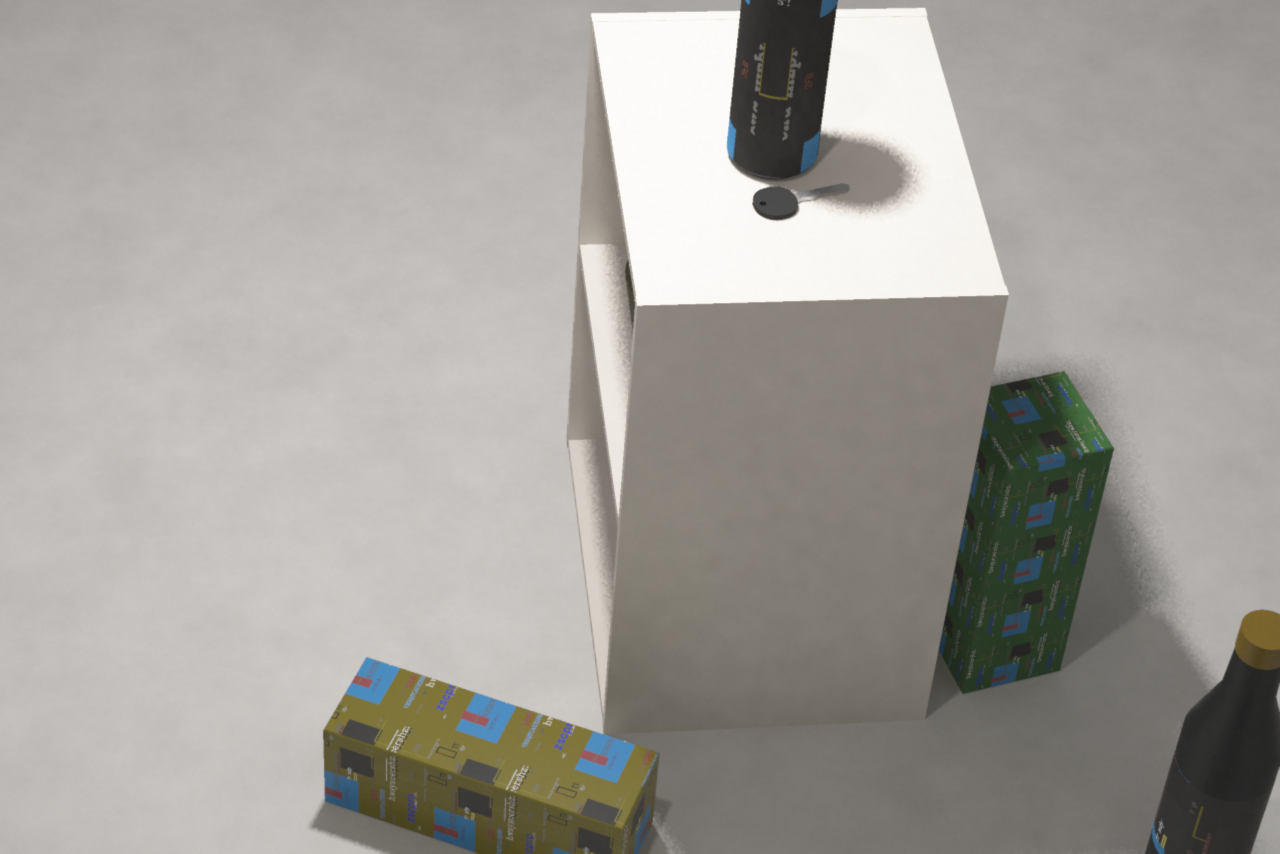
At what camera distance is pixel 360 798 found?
1.786m

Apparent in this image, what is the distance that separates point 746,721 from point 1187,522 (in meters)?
0.368

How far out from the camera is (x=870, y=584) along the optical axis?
1779mm

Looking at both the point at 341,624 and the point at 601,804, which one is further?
the point at 341,624

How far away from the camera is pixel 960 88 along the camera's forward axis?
2.351 meters

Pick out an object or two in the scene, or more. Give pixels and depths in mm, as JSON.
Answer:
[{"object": "key", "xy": [787, 201], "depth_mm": 1662}]

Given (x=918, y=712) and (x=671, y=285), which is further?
(x=918, y=712)

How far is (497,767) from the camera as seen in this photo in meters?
1.740

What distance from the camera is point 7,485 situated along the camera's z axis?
6.486ft

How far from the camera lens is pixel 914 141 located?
67.46 inches

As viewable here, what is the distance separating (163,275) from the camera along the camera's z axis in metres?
2.136

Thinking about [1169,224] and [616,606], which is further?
[1169,224]

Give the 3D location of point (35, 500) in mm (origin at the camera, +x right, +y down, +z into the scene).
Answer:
(-406, 49, 1969)

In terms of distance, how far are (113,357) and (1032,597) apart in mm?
678

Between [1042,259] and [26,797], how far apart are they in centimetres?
87.0

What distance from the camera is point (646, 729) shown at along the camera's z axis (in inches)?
73.00

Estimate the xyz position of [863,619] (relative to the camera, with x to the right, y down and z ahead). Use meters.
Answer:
(0.137, 0.118, 1.802)

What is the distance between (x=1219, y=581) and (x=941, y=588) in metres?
0.282
